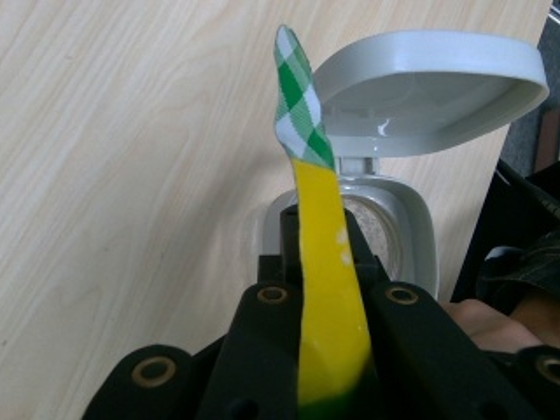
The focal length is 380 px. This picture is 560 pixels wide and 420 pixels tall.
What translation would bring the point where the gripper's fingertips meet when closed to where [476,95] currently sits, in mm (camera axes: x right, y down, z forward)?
(61, -48, 21)

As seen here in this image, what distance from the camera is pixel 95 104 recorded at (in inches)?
9.67

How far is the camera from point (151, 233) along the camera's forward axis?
24.7cm

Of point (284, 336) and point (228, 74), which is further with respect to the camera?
point (228, 74)

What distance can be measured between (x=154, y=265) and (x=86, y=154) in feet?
0.272

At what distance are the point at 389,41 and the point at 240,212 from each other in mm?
178

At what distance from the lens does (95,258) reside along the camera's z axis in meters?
0.238

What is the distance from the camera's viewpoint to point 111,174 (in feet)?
0.801

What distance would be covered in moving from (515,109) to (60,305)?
10.05 inches

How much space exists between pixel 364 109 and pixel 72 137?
7.47 inches

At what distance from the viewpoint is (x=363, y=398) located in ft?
0.200

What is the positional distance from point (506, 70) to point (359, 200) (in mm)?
97

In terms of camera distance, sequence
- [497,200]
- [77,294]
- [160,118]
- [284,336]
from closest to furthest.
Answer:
1. [284,336]
2. [77,294]
3. [160,118]
4. [497,200]

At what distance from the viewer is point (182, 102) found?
0.259 meters

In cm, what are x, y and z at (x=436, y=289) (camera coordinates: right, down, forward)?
(7.2, 3.7, 17.5)

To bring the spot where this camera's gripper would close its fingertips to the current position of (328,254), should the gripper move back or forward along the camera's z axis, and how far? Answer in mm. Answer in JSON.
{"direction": "back", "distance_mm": 38}

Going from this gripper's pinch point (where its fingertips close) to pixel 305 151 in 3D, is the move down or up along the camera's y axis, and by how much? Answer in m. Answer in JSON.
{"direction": "up", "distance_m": 0.022}

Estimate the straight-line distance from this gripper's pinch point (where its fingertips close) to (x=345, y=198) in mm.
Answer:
81

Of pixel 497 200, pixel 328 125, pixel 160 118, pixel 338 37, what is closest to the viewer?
pixel 328 125

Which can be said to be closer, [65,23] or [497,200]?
[65,23]

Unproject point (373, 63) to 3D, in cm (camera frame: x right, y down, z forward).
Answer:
(2.4, -3.8, 9.8)

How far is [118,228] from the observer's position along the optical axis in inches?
9.55

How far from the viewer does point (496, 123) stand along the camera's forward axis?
0.139 metres

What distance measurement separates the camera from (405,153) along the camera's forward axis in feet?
0.565

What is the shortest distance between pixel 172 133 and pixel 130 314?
0.394 feet

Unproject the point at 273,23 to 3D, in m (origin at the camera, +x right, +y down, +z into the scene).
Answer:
(-0.005, -0.137, 0.278)

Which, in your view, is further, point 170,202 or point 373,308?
point 170,202
